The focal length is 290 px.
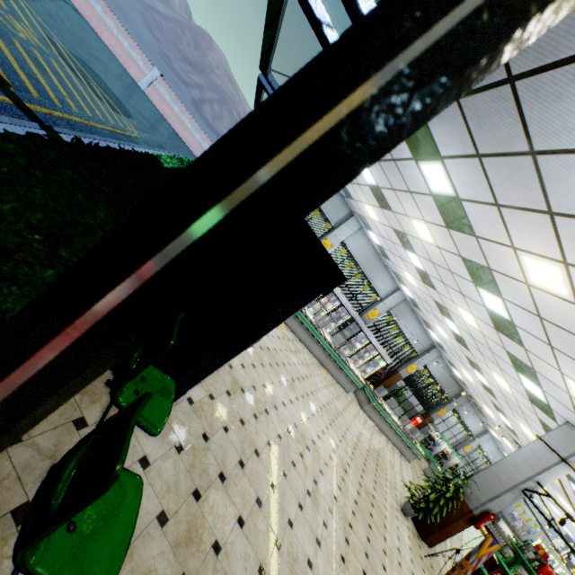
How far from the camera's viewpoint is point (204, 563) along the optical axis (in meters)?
2.33

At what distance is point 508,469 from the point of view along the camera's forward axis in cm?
770

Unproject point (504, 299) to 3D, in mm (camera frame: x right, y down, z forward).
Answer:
(4826, 270, 6395)

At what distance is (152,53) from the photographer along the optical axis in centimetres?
7581

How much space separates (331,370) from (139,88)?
19.5 metres

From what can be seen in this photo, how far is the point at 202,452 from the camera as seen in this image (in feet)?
10.1

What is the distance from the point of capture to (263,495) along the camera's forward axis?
3463 millimetres

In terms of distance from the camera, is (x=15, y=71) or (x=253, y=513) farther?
(x=15, y=71)

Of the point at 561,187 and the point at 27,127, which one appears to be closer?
the point at 561,187

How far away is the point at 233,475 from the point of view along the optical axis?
323 centimetres

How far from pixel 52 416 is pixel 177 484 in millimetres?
1205

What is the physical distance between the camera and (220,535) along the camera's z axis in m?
2.62

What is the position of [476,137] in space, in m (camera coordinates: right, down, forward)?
(2.67, -2.12, 4.05)

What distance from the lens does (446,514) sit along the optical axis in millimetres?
7797

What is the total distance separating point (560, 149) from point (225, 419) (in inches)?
198

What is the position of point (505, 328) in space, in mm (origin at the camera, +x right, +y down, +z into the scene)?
(5553, 1042, 7328)

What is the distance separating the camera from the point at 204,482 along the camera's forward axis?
283cm

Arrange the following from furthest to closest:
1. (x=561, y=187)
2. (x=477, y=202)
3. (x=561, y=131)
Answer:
(x=477, y=202), (x=561, y=187), (x=561, y=131)

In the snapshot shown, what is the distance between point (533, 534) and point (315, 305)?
28632mm

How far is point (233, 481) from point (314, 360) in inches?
296

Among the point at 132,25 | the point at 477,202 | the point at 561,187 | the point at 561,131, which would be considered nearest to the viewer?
the point at 561,131

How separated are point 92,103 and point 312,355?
1015 centimetres

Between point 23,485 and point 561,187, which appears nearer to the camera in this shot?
point 23,485
